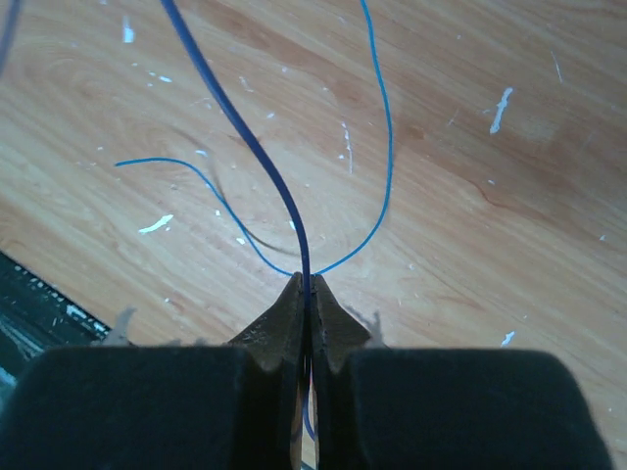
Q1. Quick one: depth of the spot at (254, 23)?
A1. The estimated depth of the spot at (254, 23) from the camera is 0.243m.

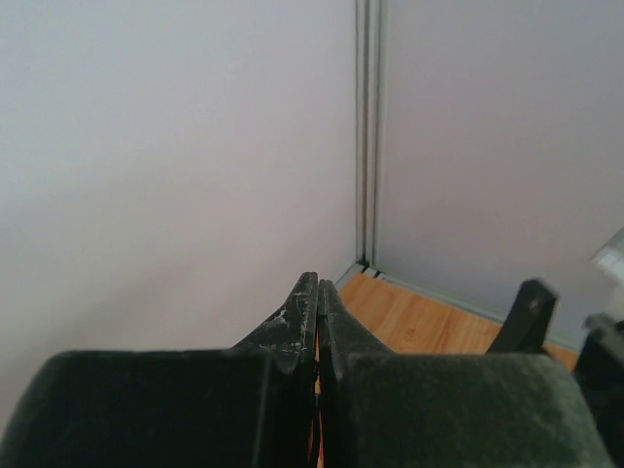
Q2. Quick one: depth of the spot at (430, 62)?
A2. The estimated depth of the spot at (430, 62) from the camera is 0.563m.

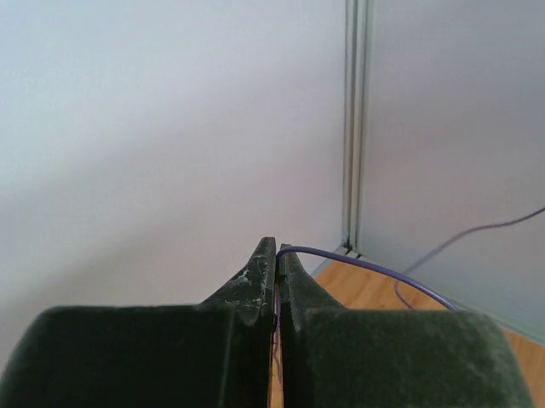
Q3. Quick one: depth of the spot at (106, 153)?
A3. The estimated depth of the spot at (106, 153) from the camera is 0.338m.

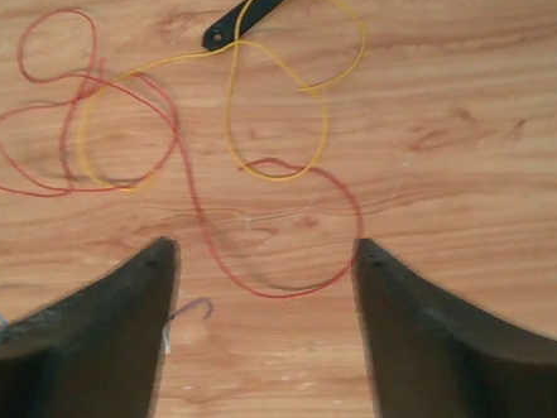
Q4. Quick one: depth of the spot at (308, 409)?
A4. The estimated depth of the spot at (308, 409) from the camera is 0.339m.

